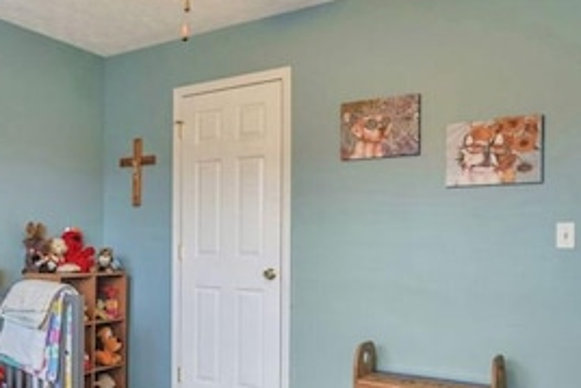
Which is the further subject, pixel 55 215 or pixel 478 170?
pixel 55 215

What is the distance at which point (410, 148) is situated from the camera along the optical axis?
3223 mm

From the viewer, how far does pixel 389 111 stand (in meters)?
3.28

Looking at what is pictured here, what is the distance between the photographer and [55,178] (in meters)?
3.75

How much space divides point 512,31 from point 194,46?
1.80 metres

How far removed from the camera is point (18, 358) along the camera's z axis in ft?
9.39

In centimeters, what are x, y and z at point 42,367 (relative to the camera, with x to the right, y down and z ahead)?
(-124, 86, 279)

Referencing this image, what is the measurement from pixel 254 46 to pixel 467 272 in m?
1.73

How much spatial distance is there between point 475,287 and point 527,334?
30 cm

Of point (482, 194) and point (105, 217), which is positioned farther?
point (105, 217)

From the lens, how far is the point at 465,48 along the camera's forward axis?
315cm

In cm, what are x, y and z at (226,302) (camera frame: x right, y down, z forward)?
(-41, 67, 366)

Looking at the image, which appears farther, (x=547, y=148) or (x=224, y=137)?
(x=224, y=137)

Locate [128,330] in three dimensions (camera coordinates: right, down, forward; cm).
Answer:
(-112, 94, 397)

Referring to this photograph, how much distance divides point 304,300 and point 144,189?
136cm

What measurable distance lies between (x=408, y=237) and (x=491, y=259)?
1.27 feet

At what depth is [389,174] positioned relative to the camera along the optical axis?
3.28 m

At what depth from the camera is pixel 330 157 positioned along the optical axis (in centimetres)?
342

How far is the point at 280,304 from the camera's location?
3463 mm

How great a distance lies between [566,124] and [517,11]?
563mm

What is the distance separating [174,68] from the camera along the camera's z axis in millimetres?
3931
